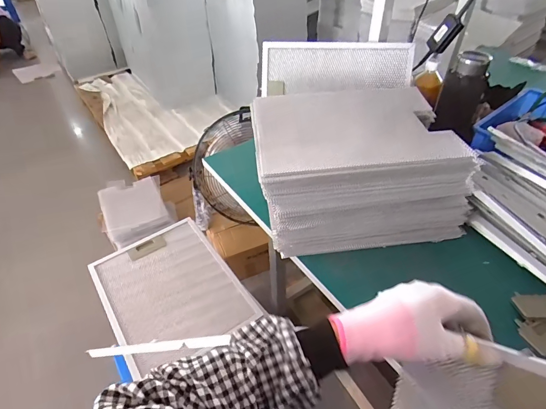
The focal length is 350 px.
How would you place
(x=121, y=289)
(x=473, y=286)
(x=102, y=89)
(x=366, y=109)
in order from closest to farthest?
(x=473, y=286)
(x=366, y=109)
(x=121, y=289)
(x=102, y=89)

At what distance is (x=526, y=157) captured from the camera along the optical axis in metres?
0.61

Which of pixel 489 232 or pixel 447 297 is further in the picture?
pixel 489 232

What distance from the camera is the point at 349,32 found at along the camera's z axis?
1824mm

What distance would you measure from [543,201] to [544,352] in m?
0.24

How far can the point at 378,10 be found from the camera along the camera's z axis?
74.2cm

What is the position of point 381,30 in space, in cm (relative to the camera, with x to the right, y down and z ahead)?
(23.9, -38.6, 76.8)

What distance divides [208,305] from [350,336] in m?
0.48

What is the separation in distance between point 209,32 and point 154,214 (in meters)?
1.17

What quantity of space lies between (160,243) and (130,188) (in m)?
0.89

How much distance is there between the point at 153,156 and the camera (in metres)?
1.90

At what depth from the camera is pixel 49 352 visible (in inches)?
54.18

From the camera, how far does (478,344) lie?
0.33 metres

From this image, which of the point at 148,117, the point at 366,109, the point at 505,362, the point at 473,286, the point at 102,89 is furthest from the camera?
the point at 102,89

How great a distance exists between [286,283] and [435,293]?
34.92 inches

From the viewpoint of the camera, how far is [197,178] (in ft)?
4.29

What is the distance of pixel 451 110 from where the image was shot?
76.7 cm

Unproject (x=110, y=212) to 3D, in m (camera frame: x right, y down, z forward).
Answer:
(-0.732, 0.035, 1.560)

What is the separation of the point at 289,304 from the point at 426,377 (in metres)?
1.01

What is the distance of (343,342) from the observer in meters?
0.32

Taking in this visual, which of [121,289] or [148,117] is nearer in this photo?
[121,289]

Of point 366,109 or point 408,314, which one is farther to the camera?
point 366,109

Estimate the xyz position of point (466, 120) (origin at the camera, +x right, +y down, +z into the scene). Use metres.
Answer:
(0.431, -0.188, 0.776)
